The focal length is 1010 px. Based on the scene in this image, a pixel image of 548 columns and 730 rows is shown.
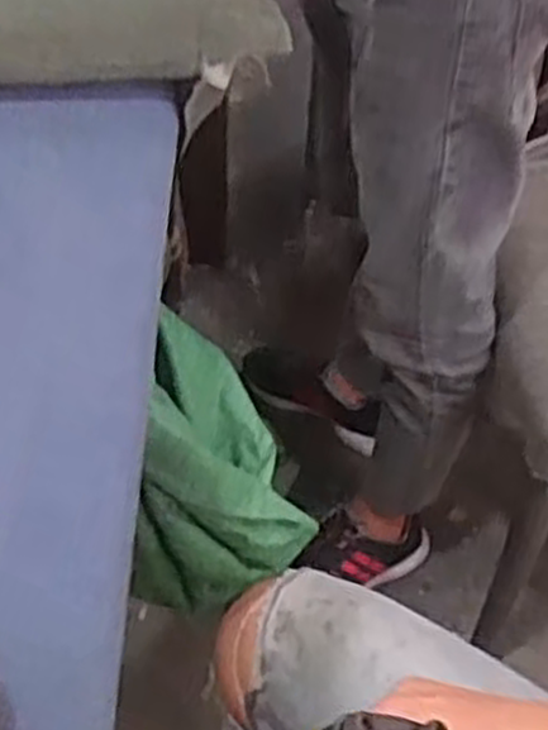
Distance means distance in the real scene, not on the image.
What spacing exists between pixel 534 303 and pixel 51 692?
764mm

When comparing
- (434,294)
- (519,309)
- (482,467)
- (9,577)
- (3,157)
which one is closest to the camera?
(9,577)

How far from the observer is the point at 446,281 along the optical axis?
94.9 cm

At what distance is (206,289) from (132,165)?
92.0 centimetres

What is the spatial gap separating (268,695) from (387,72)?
0.51 metres

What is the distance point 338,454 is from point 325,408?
0.07 meters

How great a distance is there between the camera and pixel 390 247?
93.7cm

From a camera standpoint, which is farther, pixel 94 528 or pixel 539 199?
pixel 539 199

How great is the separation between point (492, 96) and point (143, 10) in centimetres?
27.7

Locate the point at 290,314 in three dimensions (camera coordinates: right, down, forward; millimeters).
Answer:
(26, -82, 1700)

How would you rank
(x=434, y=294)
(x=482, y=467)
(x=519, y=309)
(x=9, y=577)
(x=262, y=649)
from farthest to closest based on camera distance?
(x=482, y=467) → (x=519, y=309) → (x=434, y=294) → (x=262, y=649) → (x=9, y=577)

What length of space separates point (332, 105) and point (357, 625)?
658mm

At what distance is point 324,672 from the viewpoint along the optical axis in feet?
1.68

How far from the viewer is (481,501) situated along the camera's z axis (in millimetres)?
1402

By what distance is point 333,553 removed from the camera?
1255 mm

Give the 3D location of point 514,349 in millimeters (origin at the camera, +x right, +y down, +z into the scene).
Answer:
(240, -13, 1033)

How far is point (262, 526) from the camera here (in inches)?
32.08

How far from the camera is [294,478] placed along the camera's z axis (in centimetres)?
146.3

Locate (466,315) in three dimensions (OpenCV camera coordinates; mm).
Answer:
(182, -45, 982)

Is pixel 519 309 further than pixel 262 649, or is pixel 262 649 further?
pixel 519 309

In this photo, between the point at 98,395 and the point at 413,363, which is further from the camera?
the point at 413,363

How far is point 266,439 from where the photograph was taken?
0.91 meters

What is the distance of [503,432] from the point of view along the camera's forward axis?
4.534ft
